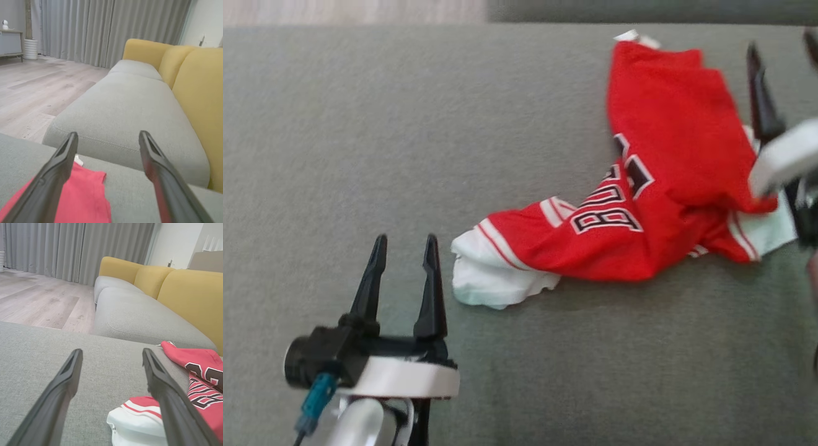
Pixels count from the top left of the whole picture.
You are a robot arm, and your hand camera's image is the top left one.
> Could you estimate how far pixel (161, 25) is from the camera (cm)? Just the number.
313
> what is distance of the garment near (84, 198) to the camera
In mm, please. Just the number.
211
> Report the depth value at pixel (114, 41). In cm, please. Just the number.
338
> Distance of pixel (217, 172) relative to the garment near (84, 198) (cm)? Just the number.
47
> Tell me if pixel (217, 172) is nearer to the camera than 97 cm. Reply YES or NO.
YES
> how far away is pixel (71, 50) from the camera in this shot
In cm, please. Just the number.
361
